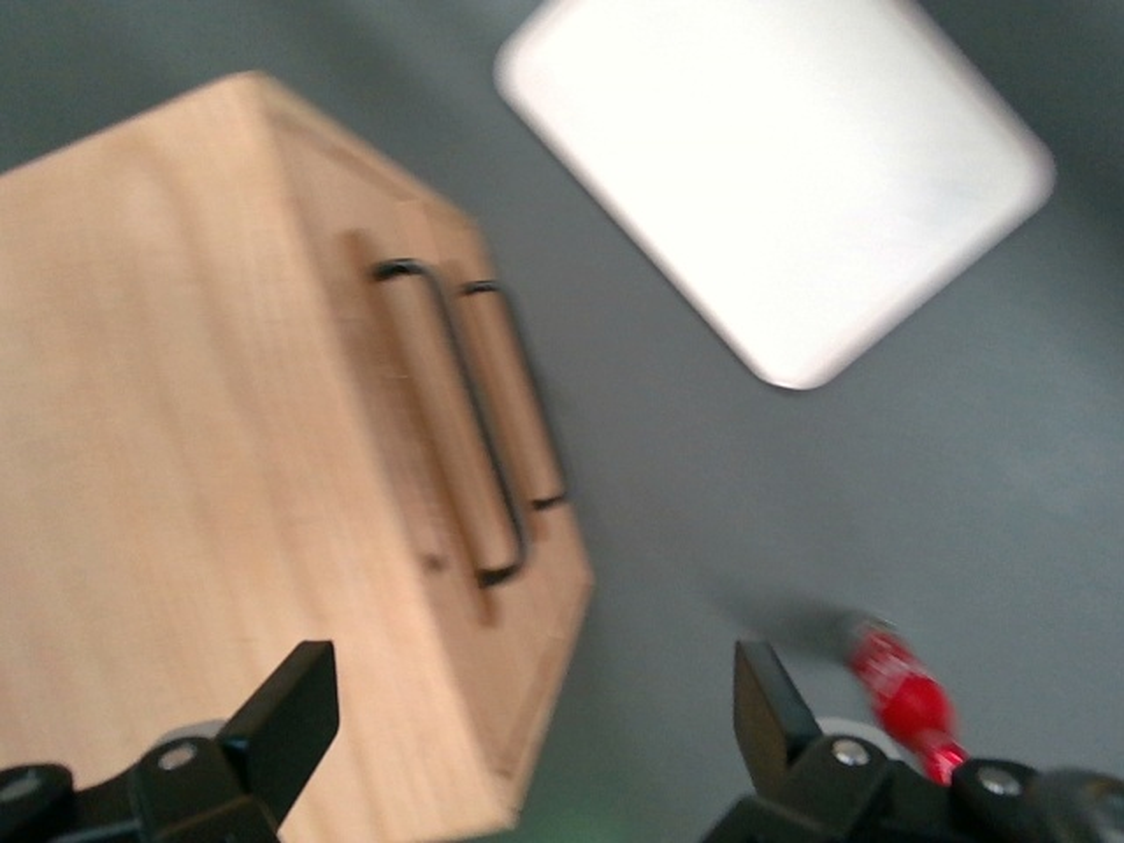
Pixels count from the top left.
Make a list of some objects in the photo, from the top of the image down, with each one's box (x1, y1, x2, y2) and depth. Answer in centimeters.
- white rectangular tray: [497, 0, 1052, 388]; 55.6 cm
- wooden cabinet: [0, 76, 590, 843]; 28.6 cm
- red bottle: [847, 616, 968, 785]; 48.6 cm

